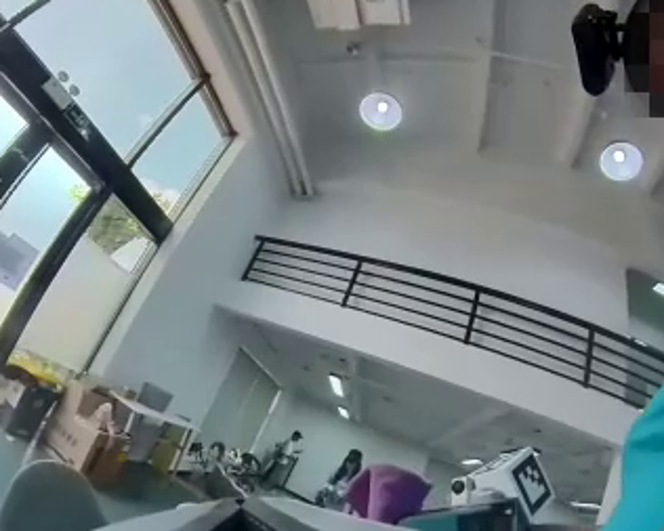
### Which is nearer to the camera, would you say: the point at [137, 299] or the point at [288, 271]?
The point at [137, 299].

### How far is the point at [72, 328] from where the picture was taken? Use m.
Around 2.34 meters.

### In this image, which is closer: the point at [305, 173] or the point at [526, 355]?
The point at [526, 355].

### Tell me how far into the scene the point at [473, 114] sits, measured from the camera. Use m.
Around 4.59 meters.

